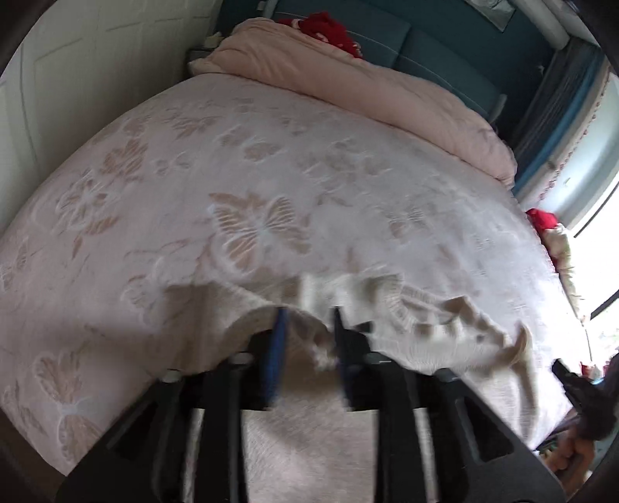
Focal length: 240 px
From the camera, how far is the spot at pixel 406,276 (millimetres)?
319
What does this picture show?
A black gripper is held over a light-coloured knitted garment lying on a bed with a patterned cover, with a pink quilt bundled at the far end.
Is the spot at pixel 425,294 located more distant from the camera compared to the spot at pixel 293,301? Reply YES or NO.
YES.
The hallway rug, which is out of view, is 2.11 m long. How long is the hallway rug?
The hallway rug is 2.11 m long.
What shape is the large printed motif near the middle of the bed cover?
A butterfly
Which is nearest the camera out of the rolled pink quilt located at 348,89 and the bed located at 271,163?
bed
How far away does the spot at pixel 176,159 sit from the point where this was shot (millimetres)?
313
